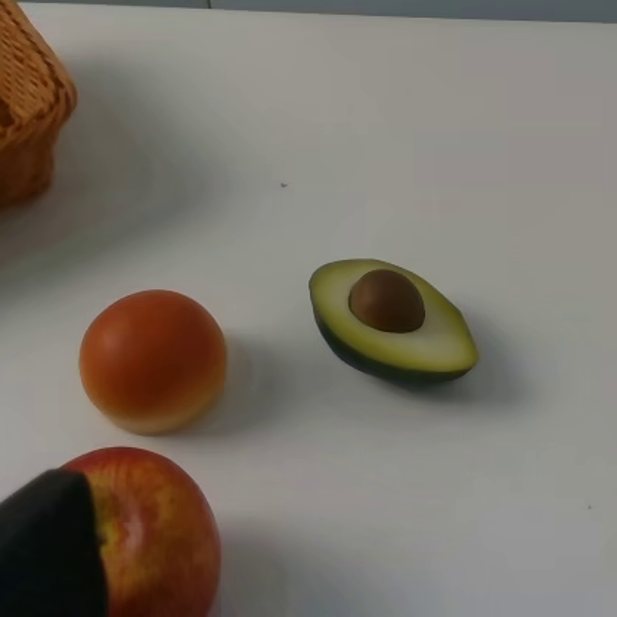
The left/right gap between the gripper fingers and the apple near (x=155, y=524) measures 90 mm to the left.
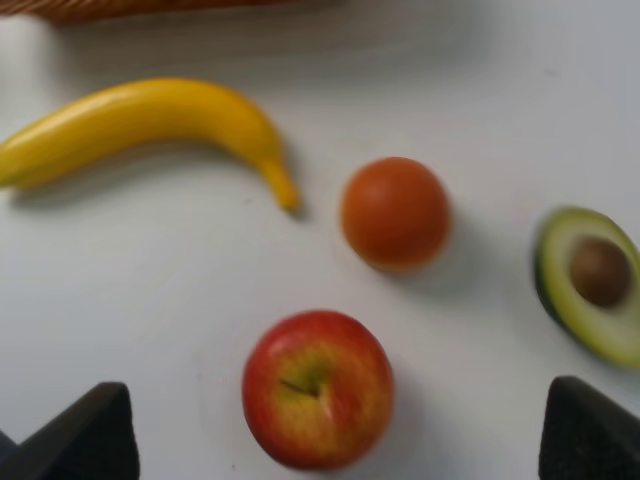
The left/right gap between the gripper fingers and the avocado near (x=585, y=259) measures 150 mm to the right.
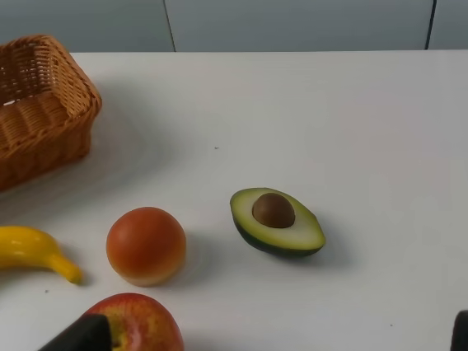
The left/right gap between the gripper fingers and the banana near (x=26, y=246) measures 201 mm to the left.
